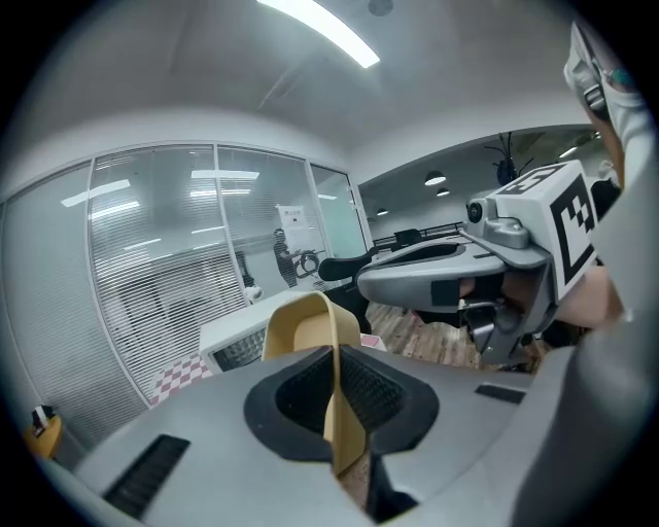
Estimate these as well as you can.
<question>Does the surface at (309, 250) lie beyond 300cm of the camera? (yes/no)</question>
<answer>No.</answer>
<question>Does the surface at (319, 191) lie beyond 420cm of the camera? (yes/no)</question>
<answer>No.</answer>
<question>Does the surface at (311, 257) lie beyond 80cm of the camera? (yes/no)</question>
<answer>Yes.</answer>
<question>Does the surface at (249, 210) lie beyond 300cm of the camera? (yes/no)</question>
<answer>No.</answer>
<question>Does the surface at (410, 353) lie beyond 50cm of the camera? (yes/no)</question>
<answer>Yes.</answer>
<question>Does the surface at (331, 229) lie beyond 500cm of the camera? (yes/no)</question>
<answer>No.</answer>
